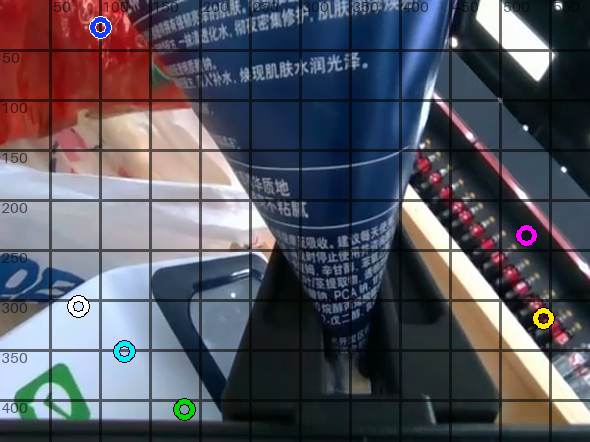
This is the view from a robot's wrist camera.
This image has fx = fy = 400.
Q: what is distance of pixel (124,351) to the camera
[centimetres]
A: The distance between the camera and pixel (124,351) comes out to 11.1 cm.
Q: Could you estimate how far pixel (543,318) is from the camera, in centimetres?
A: Judging by eye, pixel (543,318) is 228.4 cm from the camera.
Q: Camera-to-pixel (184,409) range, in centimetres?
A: The distance from the camera to pixel (184,409) is 10.8 cm.
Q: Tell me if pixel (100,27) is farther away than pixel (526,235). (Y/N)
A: N
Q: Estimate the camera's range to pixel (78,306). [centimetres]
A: The distance from the camera to pixel (78,306) is 11.4 cm.
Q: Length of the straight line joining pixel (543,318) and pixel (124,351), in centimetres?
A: Straight-line distance, pixel (543,318) to pixel (124,351): 268.6 cm.
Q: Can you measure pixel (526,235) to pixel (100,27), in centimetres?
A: The actual distance between pixel (526,235) and pixel (100,27) is close to 281.1 cm.
